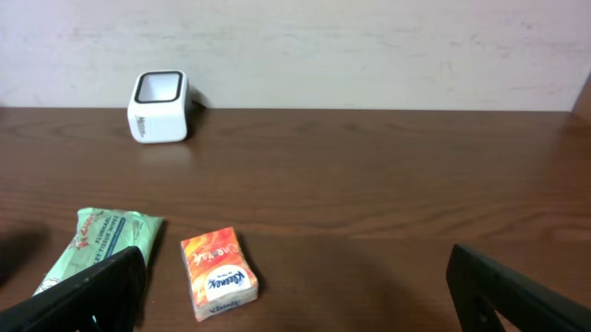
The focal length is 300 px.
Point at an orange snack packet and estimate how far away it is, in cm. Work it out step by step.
Pixel: (223, 279)
Opposite edges: (207, 233), (229, 308)
Apparent size = sqrt((229 - 207)^2 + (308 - 233)^2) = 78 px
Physical size: about 6.9 cm
Distance from the camera = focal length * physical size / apparent size = 300 * 6.9 / 78 = 26.5 cm
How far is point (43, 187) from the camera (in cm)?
39.6
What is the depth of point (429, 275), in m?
0.28
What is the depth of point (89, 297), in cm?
7.3
